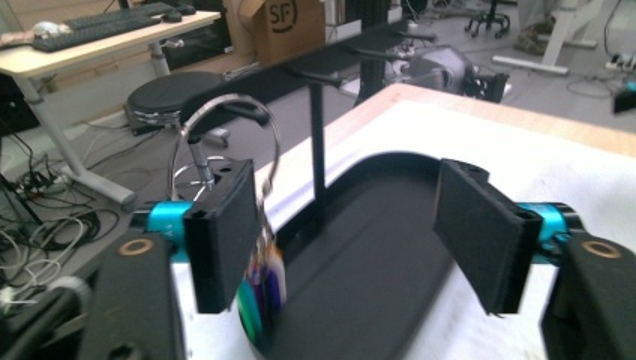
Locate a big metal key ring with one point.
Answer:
[227,150]

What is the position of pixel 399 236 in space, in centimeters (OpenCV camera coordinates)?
(8.6, 5.9, 34.3)

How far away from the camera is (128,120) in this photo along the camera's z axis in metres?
1.975

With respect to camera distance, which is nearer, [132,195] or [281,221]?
[281,221]

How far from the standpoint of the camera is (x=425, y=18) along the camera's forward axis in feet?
11.949

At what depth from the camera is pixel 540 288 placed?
287 mm

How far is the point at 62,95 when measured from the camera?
4.502ft

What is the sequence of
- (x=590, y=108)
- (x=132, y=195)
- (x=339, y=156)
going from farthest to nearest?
1. (x=590, y=108)
2. (x=132, y=195)
3. (x=339, y=156)

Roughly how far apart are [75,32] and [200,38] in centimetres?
143.4

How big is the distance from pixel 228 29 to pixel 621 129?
2.577 m

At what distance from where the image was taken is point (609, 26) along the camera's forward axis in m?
2.603

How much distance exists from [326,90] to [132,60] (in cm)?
113.9

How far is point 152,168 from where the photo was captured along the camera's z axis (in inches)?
62.78

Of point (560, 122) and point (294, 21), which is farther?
point (294, 21)

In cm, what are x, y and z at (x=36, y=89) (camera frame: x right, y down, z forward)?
(-108.1, -34.9, 124.1)

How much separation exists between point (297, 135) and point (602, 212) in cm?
155.9

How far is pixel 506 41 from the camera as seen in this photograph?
281.8cm

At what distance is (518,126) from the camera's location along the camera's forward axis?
53.3cm
